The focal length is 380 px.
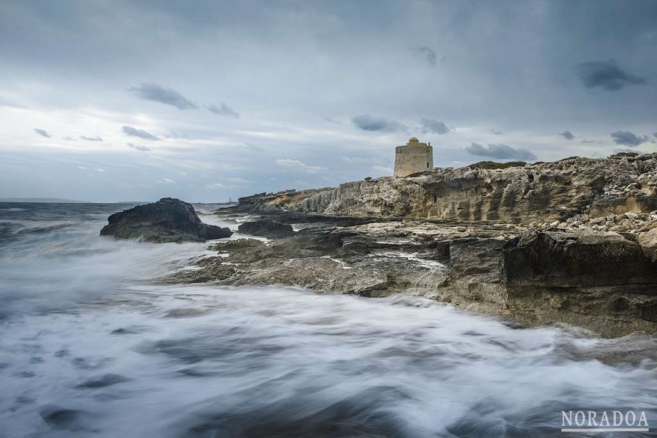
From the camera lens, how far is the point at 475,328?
6012 millimetres

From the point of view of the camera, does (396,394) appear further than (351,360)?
No

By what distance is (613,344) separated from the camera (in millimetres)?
5035

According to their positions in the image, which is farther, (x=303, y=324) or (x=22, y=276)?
(x=22, y=276)

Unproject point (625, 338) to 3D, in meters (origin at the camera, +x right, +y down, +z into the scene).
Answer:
(3.98, 1.60, 5.13)

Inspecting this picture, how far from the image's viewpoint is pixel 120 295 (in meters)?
8.59

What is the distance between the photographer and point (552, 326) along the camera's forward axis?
568cm

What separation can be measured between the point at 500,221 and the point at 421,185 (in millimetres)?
7728

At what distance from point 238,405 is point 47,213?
53.3m

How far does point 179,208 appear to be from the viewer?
19.4 m

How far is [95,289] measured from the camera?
9172mm

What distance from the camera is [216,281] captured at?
9031mm

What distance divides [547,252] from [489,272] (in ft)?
4.23

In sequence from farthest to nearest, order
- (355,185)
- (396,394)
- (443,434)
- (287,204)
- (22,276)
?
(287,204) → (355,185) → (22,276) → (396,394) → (443,434)

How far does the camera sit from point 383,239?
12836mm

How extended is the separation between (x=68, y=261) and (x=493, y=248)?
537 inches

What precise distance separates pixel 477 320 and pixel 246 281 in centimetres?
505

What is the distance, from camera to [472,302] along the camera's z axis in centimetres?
672

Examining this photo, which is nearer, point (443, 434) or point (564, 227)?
point (443, 434)

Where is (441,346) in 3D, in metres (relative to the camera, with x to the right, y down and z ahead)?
(1.65, 1.86, 5.58)

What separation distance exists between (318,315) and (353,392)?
2590 mm

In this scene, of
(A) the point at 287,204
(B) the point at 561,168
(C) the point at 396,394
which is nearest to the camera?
(C) the point at 396,394

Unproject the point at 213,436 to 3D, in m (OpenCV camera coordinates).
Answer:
(-1.10, 2.09, 3.68)
